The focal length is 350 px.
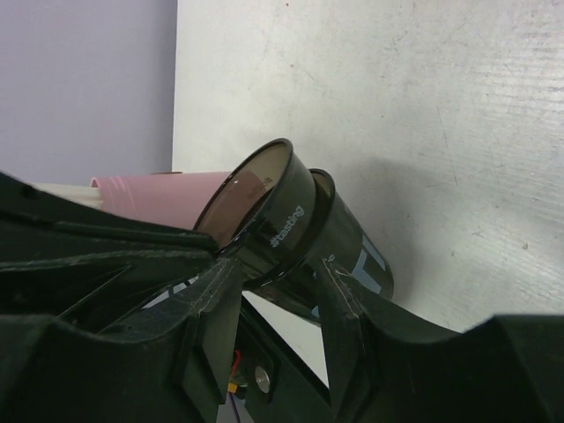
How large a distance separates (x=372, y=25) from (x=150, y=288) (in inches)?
8.77

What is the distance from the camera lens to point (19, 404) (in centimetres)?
3.5

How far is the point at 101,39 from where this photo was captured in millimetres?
500

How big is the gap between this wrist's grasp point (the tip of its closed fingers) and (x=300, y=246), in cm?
2.8

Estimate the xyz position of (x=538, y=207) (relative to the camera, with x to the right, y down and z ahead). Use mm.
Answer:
(129, -1, 171)

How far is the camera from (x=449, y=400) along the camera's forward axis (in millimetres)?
46

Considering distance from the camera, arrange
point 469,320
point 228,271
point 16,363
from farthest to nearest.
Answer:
1. point 469,320
2. point 228,271
3. point 16,363

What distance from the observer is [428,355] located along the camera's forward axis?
0.045 m

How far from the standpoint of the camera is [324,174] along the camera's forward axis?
0.634 feet

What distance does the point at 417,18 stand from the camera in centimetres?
21.3

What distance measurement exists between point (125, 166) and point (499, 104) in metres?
0.555

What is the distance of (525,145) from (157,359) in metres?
0.193

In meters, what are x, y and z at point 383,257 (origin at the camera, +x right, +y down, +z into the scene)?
(0.071, 0.032, 0.238)

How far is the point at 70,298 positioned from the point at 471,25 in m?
0.244

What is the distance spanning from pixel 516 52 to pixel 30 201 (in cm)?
23.6

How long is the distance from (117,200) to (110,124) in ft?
1.071

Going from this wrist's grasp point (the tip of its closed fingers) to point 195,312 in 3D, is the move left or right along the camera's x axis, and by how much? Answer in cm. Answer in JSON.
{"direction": "left", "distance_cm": 1.9}

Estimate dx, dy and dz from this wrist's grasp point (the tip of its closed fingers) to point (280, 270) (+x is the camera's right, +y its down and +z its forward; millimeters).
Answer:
(3, 11, 26)

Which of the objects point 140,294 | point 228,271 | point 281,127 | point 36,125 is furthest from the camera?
point 36,125

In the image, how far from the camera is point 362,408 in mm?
82

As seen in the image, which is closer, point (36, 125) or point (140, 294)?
point (140, 294)

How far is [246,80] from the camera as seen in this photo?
37.9 cm

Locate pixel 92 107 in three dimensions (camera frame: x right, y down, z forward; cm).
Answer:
(-28.8, -15.7, 52.7)

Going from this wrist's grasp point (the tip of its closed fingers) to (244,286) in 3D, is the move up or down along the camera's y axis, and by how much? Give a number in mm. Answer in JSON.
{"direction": "down", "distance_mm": 21}

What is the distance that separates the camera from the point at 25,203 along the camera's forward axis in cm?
13.8

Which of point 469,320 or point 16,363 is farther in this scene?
point 469,320
